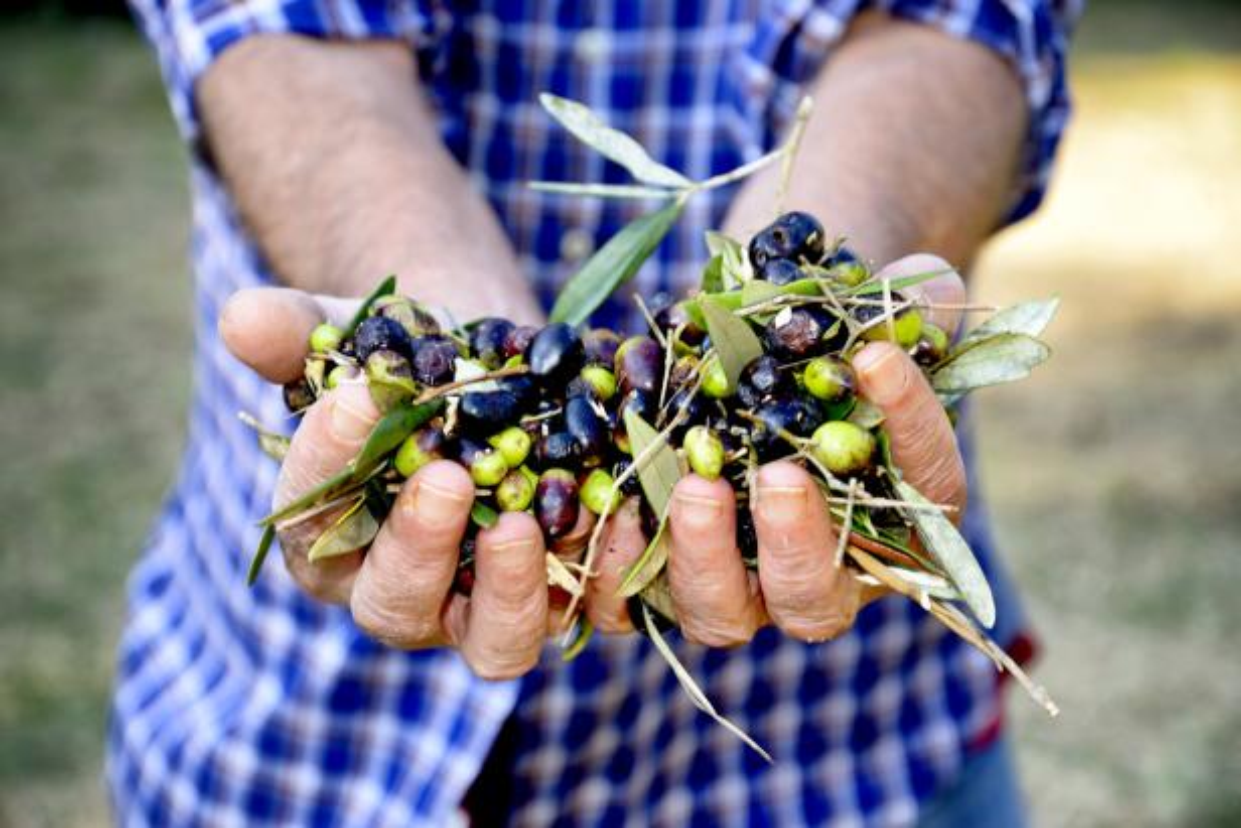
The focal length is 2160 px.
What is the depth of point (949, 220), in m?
0.83
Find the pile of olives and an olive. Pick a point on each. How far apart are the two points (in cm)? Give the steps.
Pile of olives: at (611, 375), depth ≈ 69.1 cm
Olive: at (788, 240), depth ≈ 67.0 cm
Offset in the image plane ≈ 6.9 cm
Depth offset = 69.1 - 67.0 = 2.1 cm
Straight-line distance = √(offset in the image plane² + depth offset²) = √(6.9² + 2.1²) = 7.2 cm
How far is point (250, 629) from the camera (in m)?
0.89
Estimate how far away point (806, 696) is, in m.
0.92
